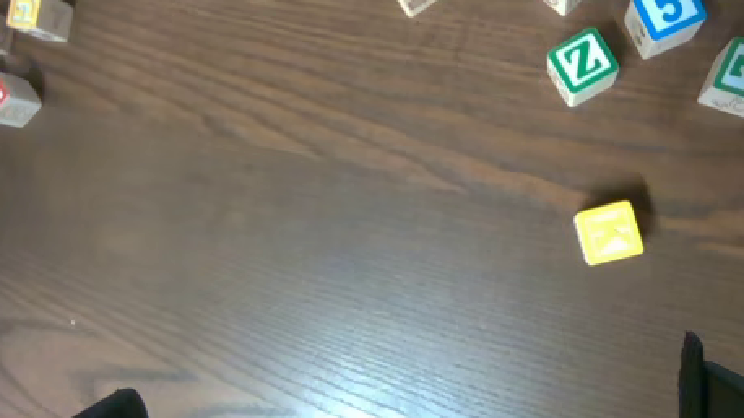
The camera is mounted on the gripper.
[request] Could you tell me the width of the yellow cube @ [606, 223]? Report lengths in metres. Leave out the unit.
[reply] 0.031
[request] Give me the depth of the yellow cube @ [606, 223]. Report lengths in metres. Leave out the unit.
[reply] 0.292
